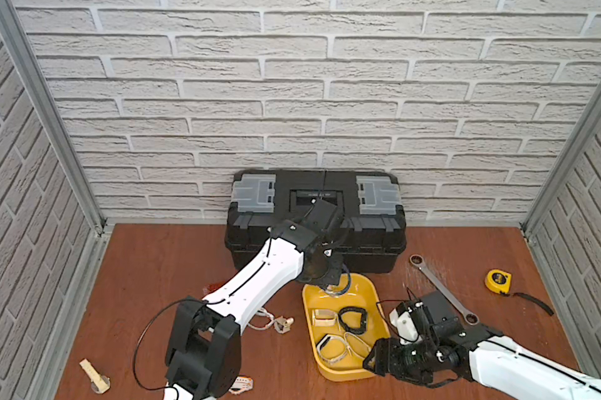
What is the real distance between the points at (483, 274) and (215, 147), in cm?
72.5
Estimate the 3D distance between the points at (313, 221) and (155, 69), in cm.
48.1
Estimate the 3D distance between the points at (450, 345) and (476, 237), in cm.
64.9
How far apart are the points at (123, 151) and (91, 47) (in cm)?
24.9
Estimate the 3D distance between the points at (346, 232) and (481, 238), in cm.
44.7
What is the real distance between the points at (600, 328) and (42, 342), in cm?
123.7
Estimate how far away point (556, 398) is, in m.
0.513
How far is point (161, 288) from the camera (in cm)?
110.0
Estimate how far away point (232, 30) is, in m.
0.879
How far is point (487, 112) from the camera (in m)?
1.025
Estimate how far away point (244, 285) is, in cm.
65.2
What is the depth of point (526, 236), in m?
1.258
